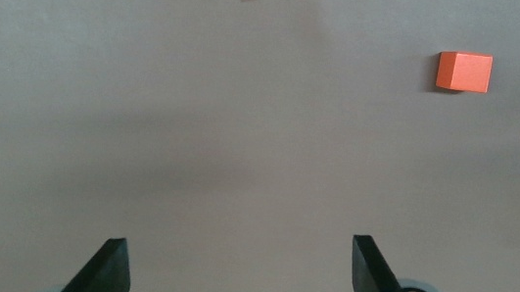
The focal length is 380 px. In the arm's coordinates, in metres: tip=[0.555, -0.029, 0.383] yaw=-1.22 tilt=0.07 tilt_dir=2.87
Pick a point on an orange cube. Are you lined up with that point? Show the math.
Orange cube: at (464, 72)
Going straight down, the gripper lands at: (270, 105)
Gap right in the image ≈ 0.253 m
Gap up in the image ≈ 0.046 m
Image right, in the arm's axes = (cos(yaw), sin(yaw)) = (cos(-1.22), sin(-1.22)) = (0.344, -0.939)
Image up, in the arm's axes = (-sin(yaw), cos(yaw)) = (0.939, 0.344)
Move = gap right * image right + gap up * image up = 0.253 * (0.344, -0.939) + 0.046 * (0.939, 0.344) = (0.130, -0.222) m
New position = tip + move = (0.555, -0.029) + (0.130, -0.222) = (0.685, -0.251) m
Length of the move = sqrt(0.130^2 + (-0.222)^2) = 0.257 m
Lined up (within 0.02 m)? 0.257 >= 0.02, so no
